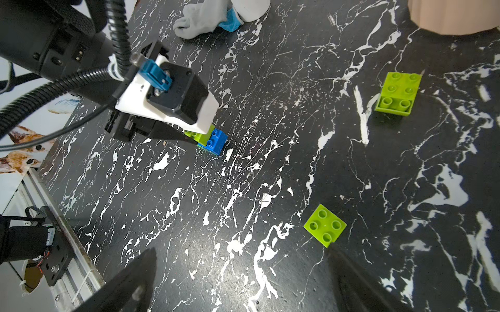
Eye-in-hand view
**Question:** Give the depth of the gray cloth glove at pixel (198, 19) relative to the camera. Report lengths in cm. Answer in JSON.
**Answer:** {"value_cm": 39.6}

